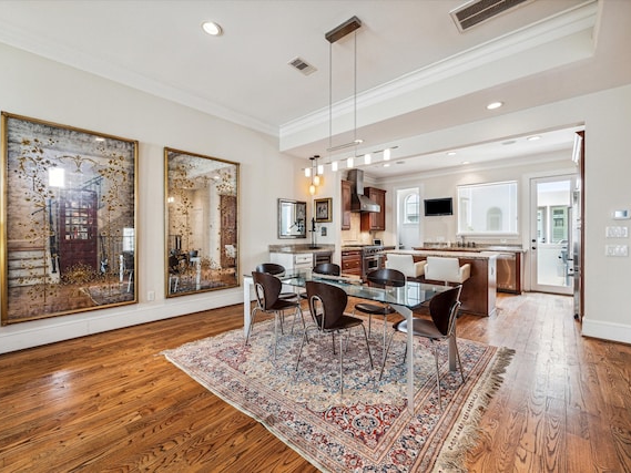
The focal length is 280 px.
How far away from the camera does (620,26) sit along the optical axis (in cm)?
218

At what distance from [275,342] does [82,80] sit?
359cm

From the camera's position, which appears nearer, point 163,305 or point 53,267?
point 53,267

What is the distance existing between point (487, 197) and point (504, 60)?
4.47 meters

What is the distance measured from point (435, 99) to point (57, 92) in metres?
4.14

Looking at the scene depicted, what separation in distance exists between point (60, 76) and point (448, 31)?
3.98 m

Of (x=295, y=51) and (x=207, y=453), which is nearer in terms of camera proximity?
(x=207, y=453)

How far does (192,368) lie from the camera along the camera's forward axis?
8.07ft

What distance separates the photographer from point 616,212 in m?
3.13

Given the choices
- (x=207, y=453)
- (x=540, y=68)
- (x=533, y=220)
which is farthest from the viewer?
(x=533, y=220)

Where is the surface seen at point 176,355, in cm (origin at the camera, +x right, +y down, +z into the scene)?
(-136, 116, 271)

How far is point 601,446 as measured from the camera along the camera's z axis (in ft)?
5.32

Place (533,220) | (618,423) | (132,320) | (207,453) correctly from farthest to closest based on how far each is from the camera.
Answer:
1. (533,220)
2. (132,320)
3. (618,423)
4. (207,453)

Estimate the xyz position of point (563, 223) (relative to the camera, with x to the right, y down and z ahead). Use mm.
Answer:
(4920, -263, 5836)

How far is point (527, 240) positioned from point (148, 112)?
284 inches

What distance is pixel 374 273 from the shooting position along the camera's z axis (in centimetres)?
333

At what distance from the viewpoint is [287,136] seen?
5047 millimetres

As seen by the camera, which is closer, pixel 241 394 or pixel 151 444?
pixel 151 444

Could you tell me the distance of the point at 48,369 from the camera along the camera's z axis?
238 centimetres

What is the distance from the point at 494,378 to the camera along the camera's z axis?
2.37m

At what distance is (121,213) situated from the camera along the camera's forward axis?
3.34 meters

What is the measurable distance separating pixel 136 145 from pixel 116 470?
3.33 metres

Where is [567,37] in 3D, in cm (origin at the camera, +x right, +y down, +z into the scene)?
(222, -176, 260)
